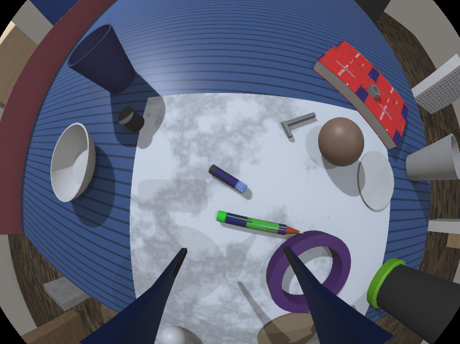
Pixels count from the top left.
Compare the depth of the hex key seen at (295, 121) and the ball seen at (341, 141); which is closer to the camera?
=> ball
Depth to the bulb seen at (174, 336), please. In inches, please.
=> 5.0
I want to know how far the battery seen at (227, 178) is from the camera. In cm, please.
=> 17.2
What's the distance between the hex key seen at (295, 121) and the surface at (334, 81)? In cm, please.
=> 10.8
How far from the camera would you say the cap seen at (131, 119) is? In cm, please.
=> 17.0
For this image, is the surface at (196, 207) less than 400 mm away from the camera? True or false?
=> True.
